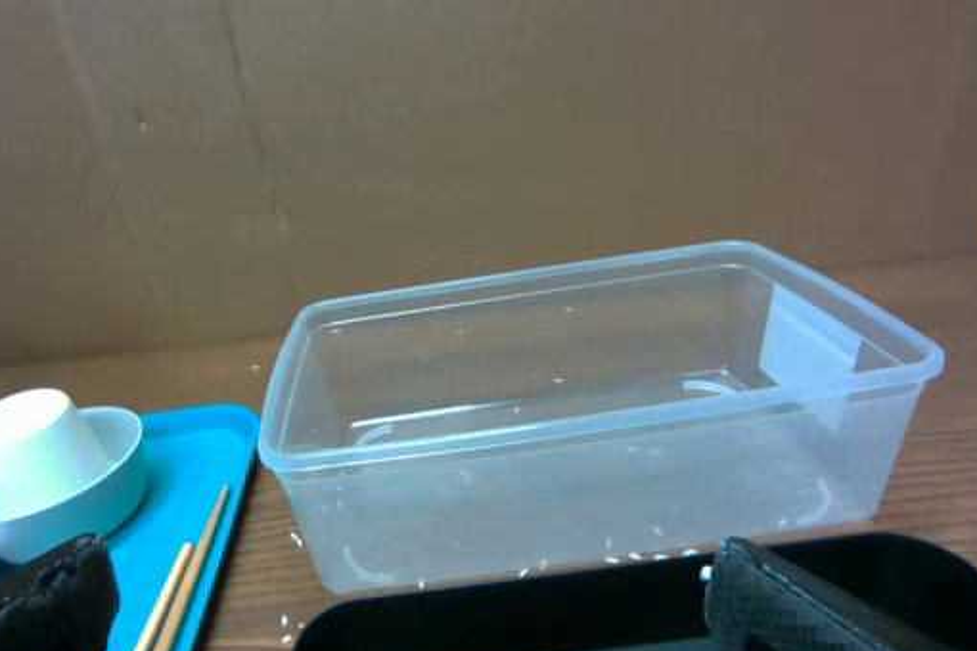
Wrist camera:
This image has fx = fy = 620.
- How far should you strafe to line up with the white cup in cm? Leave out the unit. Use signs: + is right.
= -22
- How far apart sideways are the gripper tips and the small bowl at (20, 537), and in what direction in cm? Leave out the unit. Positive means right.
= -22
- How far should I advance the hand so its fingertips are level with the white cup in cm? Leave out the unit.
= 23
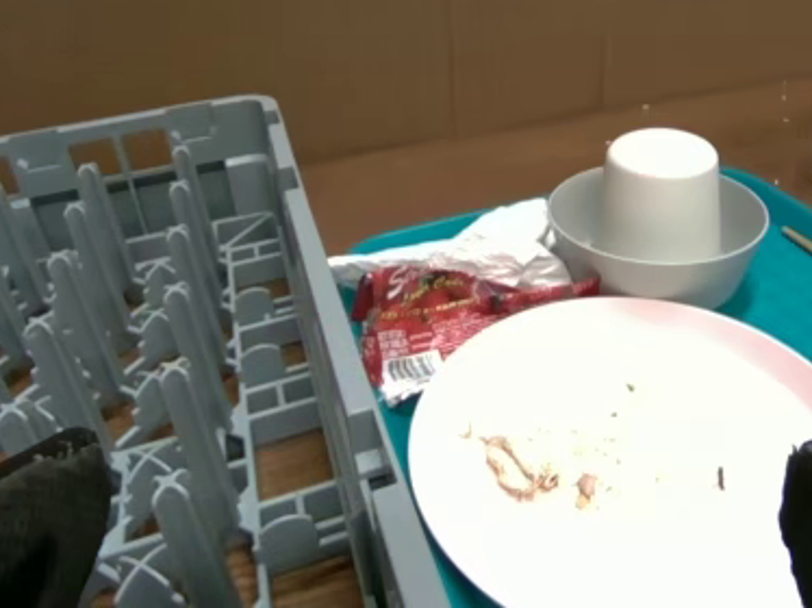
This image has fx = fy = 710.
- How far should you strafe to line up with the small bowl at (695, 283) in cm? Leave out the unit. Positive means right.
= 12
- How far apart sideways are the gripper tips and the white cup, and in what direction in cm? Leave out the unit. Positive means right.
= 11
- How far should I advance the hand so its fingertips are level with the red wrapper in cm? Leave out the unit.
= 23
